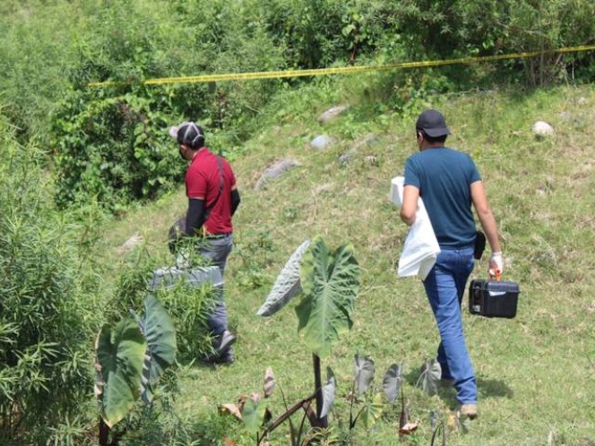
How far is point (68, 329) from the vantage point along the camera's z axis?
9.27m

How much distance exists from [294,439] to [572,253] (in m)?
6.24

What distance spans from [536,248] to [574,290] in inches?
28.9

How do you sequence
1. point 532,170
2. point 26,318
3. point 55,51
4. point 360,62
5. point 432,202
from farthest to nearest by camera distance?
point 55,51 > point 360,62 > point 532,170 > point 432,202 > point 26,318

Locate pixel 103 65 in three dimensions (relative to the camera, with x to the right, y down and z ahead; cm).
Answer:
(-205, -167, 2203)

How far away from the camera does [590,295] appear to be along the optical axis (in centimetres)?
1507

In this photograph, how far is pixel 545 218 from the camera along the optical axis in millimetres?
16374

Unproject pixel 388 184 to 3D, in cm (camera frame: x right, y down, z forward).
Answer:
(80, -34, 1832)

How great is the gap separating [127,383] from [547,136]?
962 centimetres

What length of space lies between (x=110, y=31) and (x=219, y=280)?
980 cm

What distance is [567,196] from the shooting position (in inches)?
660

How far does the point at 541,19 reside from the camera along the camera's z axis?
18626 mm

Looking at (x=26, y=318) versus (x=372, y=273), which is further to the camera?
(x=372, y=273)

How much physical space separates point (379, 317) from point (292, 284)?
5547 millimetres

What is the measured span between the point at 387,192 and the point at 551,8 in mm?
2282

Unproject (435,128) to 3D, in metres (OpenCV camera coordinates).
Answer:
(0.79, -0.54, 11.91)

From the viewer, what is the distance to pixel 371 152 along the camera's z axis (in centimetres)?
1916

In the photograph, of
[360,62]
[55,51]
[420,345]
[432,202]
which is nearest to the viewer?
[432,202]

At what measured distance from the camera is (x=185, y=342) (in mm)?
10028

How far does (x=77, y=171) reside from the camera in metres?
22.5

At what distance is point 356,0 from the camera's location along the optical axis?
23.3 metres

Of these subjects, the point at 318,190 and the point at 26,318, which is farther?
the point at 318,190

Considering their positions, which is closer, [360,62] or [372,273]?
[372,273]
